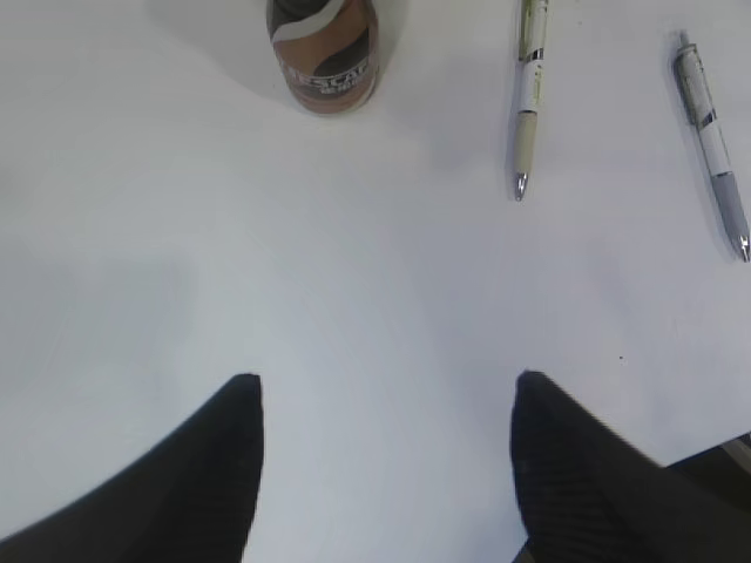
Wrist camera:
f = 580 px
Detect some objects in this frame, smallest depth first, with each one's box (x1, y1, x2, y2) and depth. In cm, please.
brown jar: [268, 0, 379, 114]; 27.9 cm
beige pen: [514, 0, 549, 201]; 35.6 cm
gray pen: [675, 32, 751, 263]; 36.5 cm

